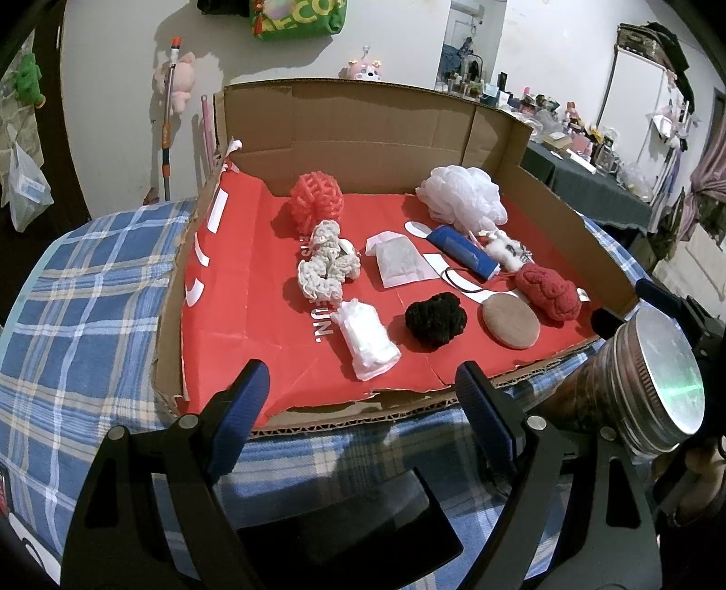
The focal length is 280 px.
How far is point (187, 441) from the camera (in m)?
0.059
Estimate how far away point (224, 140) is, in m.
0.222
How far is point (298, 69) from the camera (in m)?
0.816
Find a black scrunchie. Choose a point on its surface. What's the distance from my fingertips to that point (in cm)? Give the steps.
Where the fingertips would meet: pixel (359, 362), depth: about 13.1 cm
Black scrunchie: pixel (434, 320), depth: about 17.2 cm
Ahead = object depth - fingertip depth = 17.2 - 13.1 = 4.1 cm
Right of the fingertips: about 4.7 cm
Down from the fingertips: about -1.5 cm
Total distance = sqrt(ahead^2 + right^2 + down^2) = sqrt(4.1^2 + 4.7^2 + (-1.5)^2) = 6.4 cm
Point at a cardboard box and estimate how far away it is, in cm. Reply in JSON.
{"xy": [376, 136], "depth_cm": 27.9}
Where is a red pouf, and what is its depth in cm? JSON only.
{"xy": [556, 296], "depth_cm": 20.6}
